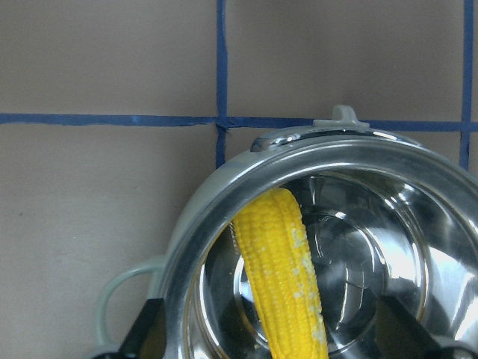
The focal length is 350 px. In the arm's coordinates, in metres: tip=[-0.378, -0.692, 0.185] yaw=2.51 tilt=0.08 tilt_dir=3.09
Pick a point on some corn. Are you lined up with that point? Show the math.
Corn: pixel (271, 237)
Where the gripper would land: (249, 251)
Gap right in the picture ≈ 0.017 m
Gap up in the picture ≈ 0.011 m
Picture right, in the arm's axes = (cos(yaw), sin(yaw)) = (cos(2.51), sin(2.51)) = (-0.807, 0.590)
Picture up, in the arm's axes = (-sin(yaw), cos(yaw)) = (-0.590, -0.807)
Move = gap right × picture right + gap up × picture up = 0.017 × (-0.807, 0.590) + 0.011 × (-0.590, -0.807) = (-0.020, 0.001) m
Goal = tip + move = (-0.378, -0.692) + (-0.020, 0.001) = (-0.398, -0.691) m
Distance to move = √((-0.020)² + 0.001²) = 0.02002 m
Lined up (within 0.02 m)? 0.02002 ≥ 0.02, so no
